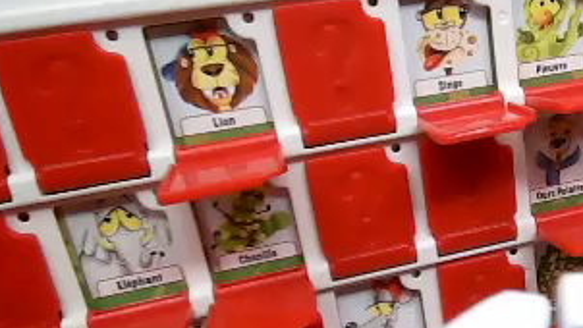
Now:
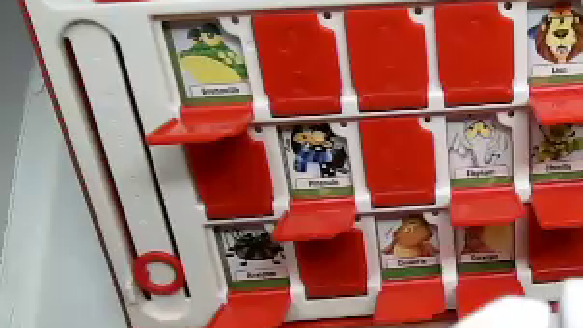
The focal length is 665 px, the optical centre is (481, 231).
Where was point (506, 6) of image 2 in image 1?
[109, 37]
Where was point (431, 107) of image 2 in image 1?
[19, 198]
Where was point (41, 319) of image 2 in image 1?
out of view
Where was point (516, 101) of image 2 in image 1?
[157, 172]
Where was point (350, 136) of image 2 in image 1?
out of view
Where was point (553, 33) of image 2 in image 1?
[201, 71]
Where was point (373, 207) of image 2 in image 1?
out of view
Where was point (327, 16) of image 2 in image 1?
out of view
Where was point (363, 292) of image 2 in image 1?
out of view
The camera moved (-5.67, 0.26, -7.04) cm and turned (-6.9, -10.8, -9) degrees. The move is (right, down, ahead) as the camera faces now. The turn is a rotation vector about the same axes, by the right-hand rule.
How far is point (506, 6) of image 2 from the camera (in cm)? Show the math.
In image 1: (109, 37)
Lens distortion: small
Without the rotation = (109, 37) rotated by (6.9, 10.8, 9) degrees = (285, -80)
Shift in x = 285 - 506 = -221 px
Pixels from centre = 285 - 481 = -196 px
Depth = (focal length * move right - pixels from centre * move ahead) / shift = (665 * (-5.67) - (-196) * (-7.04)) / (-221) = (-3770.55 - 1379.84) / (-221) = -5150.39 / (-221) = 23.3 cm
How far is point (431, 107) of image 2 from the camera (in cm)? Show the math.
In image 1: (19, 198)
Lens distortion: small
Without the rotation = (19, 198) rotated by (6.9, 10.8, 9) degrees = (194, 67)
Shift in x = 194 - 431 = -237 px
Pixels from centre = 194 - 481 = -287 px
Depth = (focal length * move right - pixels from centre * move ahead) / shift = (665 * (-5.67) - (-287) * (-7.04)) / (-237) = (-3770.55 - 2020.48) / (-237) = -5791.03 / (-237) = 24.4 cm
